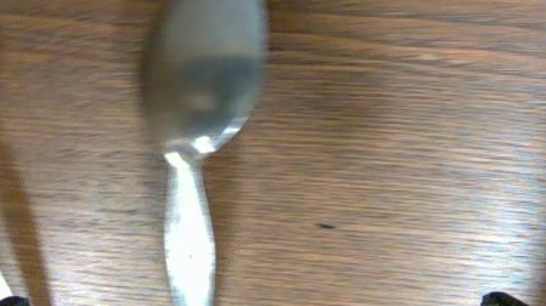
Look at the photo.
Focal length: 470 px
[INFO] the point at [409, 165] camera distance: 5 inches
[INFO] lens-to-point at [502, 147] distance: 5 inches
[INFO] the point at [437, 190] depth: 5 inches
